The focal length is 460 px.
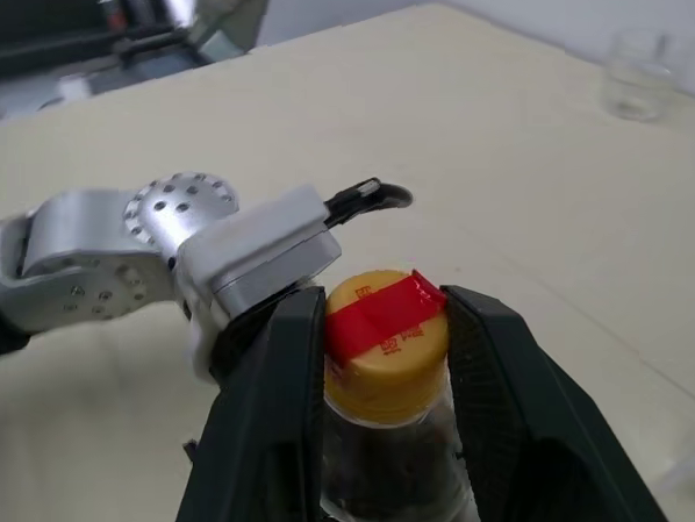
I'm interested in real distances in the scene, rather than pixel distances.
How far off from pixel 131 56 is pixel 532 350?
3.900 feet

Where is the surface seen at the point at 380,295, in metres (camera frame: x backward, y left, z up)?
(-0.095, -0.007, -0.007)

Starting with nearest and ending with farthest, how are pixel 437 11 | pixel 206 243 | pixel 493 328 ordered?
pixel 493 328
pixel 206 243
pixel 437 11

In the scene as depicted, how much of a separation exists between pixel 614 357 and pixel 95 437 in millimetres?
345

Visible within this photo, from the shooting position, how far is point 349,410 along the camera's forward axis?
10.6 centimetres

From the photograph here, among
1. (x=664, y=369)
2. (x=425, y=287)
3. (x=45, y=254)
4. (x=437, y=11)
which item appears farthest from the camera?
(x=437, y=11)

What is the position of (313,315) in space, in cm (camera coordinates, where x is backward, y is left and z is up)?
(-8.0, 0.6, -1.0)

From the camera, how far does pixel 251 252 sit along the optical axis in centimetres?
14.5

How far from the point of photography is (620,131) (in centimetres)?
51.8

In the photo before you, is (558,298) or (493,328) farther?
(558,298)

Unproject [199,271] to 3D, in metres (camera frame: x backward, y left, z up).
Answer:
(-0.144, 0.047, -0.003)

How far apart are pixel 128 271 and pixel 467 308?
18.8cm

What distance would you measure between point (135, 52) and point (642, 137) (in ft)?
3.36

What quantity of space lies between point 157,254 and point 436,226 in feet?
0.85

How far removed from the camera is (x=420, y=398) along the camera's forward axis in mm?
102

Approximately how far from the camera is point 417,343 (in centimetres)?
9.0

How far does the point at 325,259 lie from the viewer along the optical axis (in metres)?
0.15

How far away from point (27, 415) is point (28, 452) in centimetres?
2.8

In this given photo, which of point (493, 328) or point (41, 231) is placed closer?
point (493, 328)

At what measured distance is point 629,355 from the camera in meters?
0.31

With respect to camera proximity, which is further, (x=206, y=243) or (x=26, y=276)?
(x=26, y=276)

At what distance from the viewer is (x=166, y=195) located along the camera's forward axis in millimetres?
220

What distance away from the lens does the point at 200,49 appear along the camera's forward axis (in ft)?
3.28
